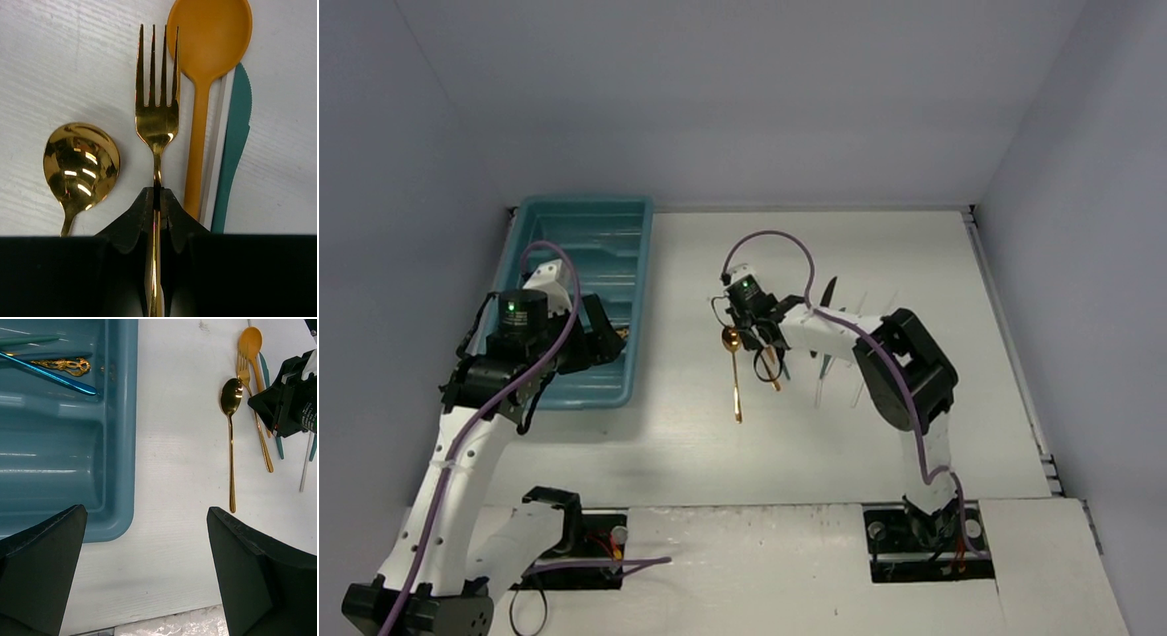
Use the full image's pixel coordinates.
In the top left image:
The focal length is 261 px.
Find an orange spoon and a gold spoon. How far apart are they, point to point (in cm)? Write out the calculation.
Orange spoon: at (210, 39), depth: about 12.4 cm
Gold spoon: at (82, 162), depth: about 12.2 cm
Offset across the image: about 8.4 cm
Depth offset = 12.4 - 12.2 = 0.2 cm
Distance = sqrt(offset across the image^2 + depth offset^2) = sqrt(8.4^2 + 0.2^2) = 8.4 cm
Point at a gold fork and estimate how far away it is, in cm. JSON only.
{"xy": [158, 111], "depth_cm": 13.5}
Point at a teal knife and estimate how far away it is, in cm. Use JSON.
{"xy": [234, 145], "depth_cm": 15.0}
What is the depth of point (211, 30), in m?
0.12
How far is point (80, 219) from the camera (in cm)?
15.2
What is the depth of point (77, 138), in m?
0.12
